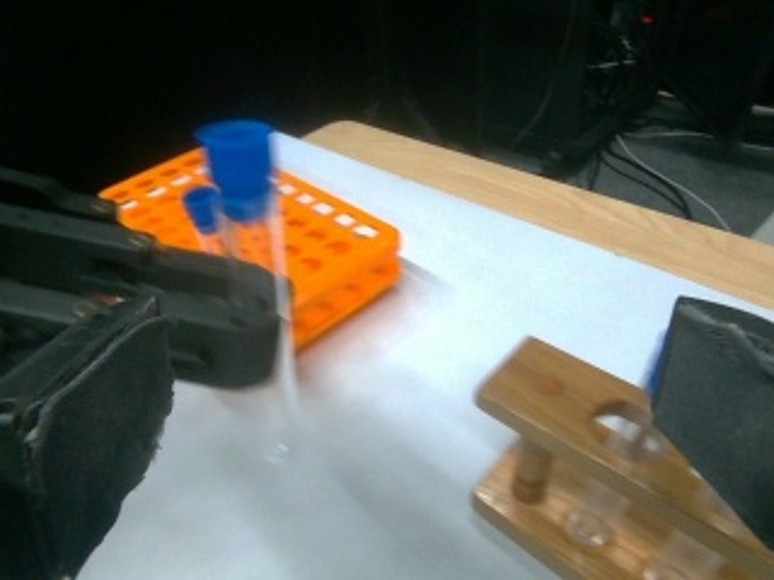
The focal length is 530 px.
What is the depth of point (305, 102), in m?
1.459
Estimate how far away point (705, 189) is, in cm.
150.8
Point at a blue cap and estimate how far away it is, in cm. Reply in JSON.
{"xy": [235, 138], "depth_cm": 11.3}
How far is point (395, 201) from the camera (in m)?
0.451
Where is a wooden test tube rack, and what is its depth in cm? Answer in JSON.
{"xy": [547, 392], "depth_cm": 17.7}
